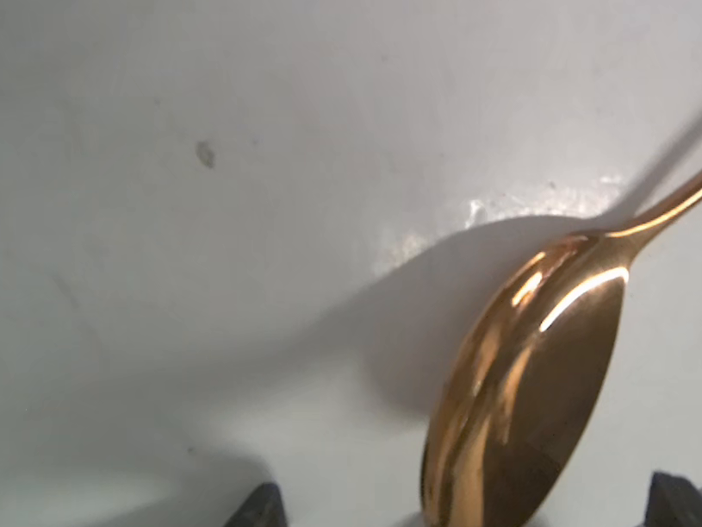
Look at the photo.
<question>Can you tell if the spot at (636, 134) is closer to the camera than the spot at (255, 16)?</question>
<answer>no</answer>
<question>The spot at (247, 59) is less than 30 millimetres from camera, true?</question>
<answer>no</answer>
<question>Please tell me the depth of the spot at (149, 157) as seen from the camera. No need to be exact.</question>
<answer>74 millimetres, roughly.</answer>
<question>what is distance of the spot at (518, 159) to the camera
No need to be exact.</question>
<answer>Approximately 87 millimetres.</answer>
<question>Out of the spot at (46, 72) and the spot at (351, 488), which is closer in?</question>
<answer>The spot at (46, 72) sits closer.</answer>
